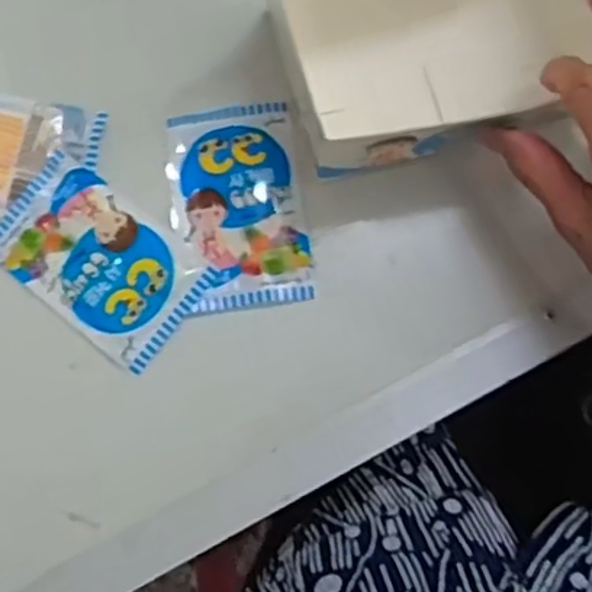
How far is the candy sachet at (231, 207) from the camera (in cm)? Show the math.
Edge pixels: (220, 108), (254, 308)
Physical span ≈ 10.2 cm
Span in pixels = sqrt((254 - 220)^2 + (308 - 108)^2) = 203 px
Focal length ≈ 840 px
Depth = focal length * physical span / span in pixels = 840 * 10.2 / 203 = 42.2 cm
